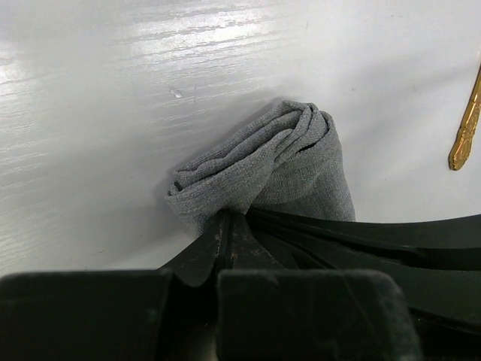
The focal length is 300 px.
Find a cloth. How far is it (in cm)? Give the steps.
Position in the image: (279, 165)
Edge pixels: (174, 173), (341, 158)
Span in pixels = sqrt((341 - 174)**2 + (173 - 158)**2) = 168 px
Physical span ~ 8.5 cm
Depth = focal length * physical span / span in pixels = 300 * 8.5 / 168 = 15.2 cm
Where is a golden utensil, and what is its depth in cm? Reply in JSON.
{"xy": [461, 148], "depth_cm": 25.9}
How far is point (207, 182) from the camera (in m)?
0.130
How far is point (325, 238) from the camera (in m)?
0.128
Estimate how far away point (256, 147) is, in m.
0.139
